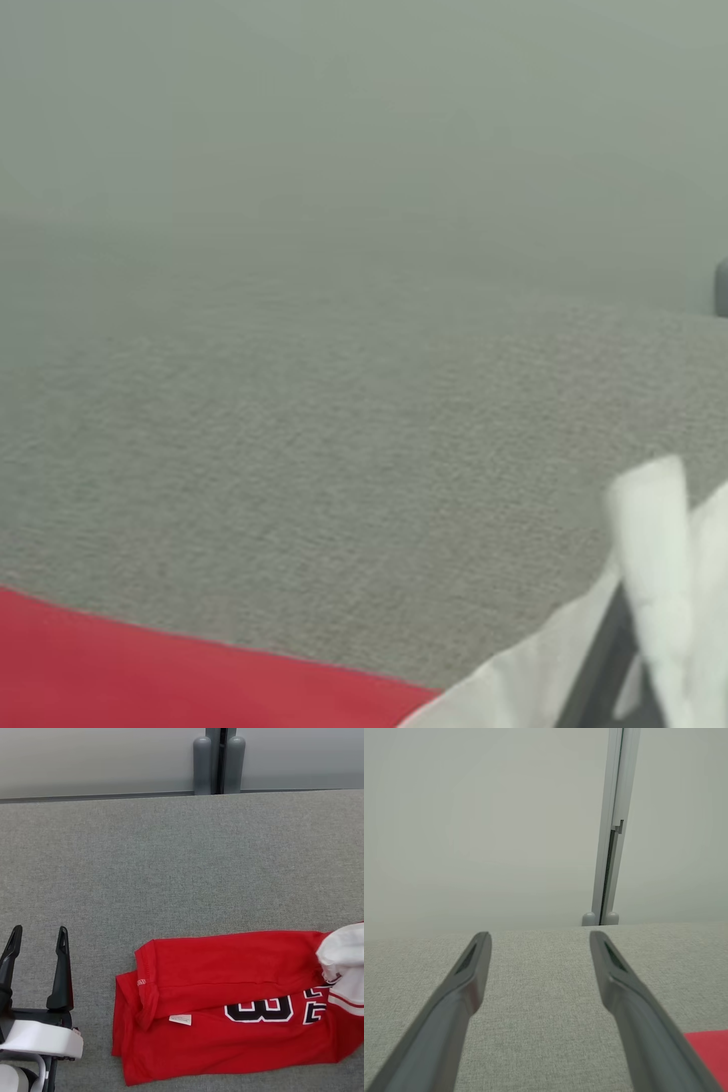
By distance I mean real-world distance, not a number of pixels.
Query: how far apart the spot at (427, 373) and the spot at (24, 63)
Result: ~742 mm.
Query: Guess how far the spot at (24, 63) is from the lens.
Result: ~1019 mm.
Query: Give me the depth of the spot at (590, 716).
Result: ~77 mm.
